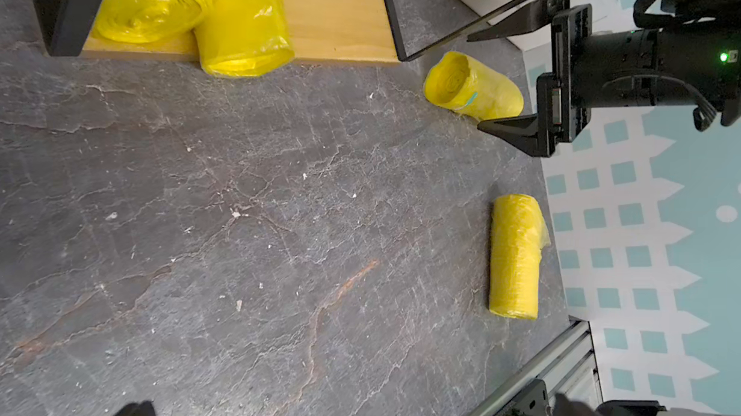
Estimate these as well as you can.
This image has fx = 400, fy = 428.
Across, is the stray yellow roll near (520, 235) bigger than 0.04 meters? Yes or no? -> yes
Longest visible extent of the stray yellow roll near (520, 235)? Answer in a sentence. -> The maximum extent of the stray yellow roll near (520, 235) is roughly 0.125 meters.
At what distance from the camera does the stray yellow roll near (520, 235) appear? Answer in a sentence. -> From the lens, the stray yellow roll near (520, 235) is about 0.439 meters away.
